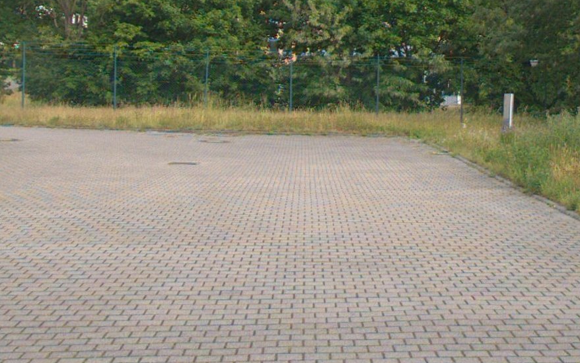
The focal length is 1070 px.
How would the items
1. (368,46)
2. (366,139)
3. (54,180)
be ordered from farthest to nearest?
(368,46) > (366,139) > (54,180)

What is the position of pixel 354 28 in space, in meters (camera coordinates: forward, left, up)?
(49.33, -3.00, 6.76)

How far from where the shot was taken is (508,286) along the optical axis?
8.27 meters

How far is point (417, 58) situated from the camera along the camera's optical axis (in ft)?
160

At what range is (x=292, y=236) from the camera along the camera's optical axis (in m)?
10.8

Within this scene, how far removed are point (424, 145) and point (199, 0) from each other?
25530 mm

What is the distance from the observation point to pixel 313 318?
7.48 meters

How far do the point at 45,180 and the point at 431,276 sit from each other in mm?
8901

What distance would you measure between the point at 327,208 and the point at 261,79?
37825mm

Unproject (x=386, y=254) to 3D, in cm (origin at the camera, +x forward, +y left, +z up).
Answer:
(988, -89, -64)

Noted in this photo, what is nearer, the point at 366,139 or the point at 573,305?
the point at 573,305

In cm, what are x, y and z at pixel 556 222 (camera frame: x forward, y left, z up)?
(1179, -298, -44)

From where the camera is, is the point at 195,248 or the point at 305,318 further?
the point at 195,248

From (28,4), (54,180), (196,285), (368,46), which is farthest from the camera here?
(28,4)

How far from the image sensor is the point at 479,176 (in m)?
17.6

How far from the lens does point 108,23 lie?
164 feet

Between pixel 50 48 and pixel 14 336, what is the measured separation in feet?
145

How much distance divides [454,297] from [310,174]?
34.4 ft

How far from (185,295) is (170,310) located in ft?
1.84

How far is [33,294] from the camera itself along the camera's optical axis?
8.21 meters

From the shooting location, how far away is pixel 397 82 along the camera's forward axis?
1906 inches

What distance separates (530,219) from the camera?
12.1 metres

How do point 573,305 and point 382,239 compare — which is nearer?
point 573,305
